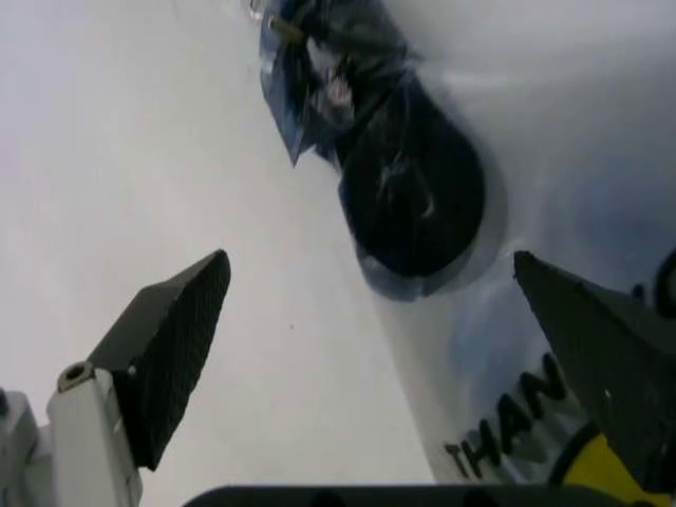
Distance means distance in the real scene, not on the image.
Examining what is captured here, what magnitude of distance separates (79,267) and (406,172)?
0.32 meters

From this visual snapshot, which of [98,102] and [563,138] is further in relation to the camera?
[98,102]

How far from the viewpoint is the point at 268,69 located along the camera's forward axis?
148 millimetres

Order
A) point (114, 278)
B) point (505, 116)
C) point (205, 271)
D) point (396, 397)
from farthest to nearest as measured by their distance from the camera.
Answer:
1. point (114, 278)
2. point (396, 397)
3. point (505, 116)
4. point (205, 271)

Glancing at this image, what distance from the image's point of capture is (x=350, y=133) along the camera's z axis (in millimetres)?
149

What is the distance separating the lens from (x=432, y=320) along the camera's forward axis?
0.543 ft

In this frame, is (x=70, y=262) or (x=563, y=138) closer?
(x=563, y=138)

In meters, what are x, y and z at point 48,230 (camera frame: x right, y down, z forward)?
(-0.267, -0.018, 0.315)

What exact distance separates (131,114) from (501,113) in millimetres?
217

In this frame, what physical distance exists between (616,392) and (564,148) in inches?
2.96

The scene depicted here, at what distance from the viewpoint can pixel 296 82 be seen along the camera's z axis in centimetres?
14.7

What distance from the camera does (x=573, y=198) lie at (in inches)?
5.04

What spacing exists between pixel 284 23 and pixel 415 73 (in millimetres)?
55

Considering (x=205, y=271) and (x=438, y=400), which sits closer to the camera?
(x=205, y=271)

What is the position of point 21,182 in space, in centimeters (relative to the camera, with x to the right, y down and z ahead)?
(-27.7, -5.0, 30.0)

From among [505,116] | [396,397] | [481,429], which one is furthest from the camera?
[396,397]

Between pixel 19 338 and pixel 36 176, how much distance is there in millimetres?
253

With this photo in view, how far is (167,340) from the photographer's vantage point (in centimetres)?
8.3

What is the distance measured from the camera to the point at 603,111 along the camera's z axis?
12.0 centimetres

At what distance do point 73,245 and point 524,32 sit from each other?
0.36m

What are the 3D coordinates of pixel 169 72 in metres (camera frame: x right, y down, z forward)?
(-0.095, -0.080, 0.196)

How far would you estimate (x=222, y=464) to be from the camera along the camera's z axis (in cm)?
35.4

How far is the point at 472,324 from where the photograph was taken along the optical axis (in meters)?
0.16
